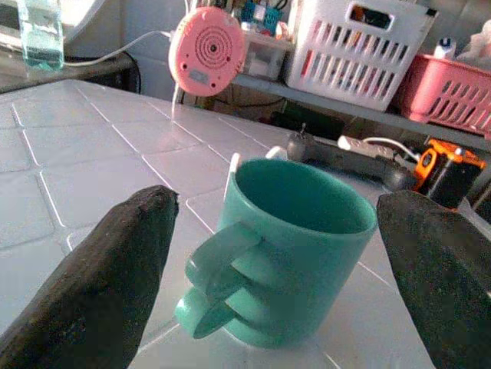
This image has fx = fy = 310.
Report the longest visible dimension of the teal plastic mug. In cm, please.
11.8 cm
